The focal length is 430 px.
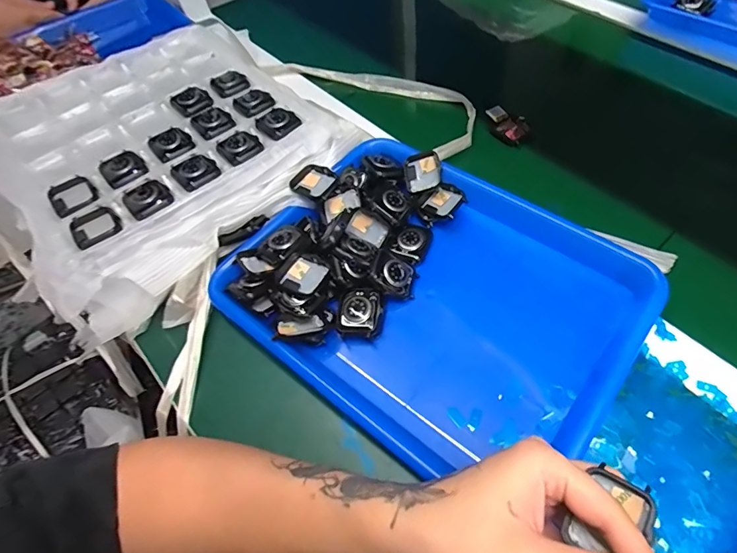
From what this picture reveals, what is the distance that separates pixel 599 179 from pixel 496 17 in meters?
1.26

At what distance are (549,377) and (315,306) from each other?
0.20m

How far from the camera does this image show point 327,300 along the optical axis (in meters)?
0.39

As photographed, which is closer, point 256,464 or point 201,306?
point 256,464

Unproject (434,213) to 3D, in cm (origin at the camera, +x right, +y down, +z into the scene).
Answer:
(6.8, -6.3, 43.0)

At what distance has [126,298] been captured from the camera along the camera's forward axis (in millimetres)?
409

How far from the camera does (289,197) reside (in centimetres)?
44.3

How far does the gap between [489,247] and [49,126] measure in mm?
499

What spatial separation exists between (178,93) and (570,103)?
84.51 inches

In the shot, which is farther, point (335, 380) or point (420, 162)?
point (420, 162)

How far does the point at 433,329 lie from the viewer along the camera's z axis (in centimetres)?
37.4

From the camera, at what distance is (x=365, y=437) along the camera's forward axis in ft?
1.11

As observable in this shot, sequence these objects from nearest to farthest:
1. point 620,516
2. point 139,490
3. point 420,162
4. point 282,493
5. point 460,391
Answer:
point 620,516
point 282,493
point 139,490
point 460,391
point 420,162

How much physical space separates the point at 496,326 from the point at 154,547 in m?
0.29

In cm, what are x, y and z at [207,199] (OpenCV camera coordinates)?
(-14.9, -7.3, 42.6)

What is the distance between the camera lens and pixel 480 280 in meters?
0.39

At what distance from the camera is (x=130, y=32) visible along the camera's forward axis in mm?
760

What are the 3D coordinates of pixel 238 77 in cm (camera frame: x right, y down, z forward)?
(-14.7, -23.1, 52.1)

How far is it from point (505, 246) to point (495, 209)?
0.04 metres

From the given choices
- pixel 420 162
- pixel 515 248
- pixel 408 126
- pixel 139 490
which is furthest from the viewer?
pixel 408 126

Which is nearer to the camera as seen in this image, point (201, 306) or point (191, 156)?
point (201, 306)

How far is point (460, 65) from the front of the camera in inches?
51.20

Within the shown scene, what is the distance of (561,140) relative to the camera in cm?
219.7
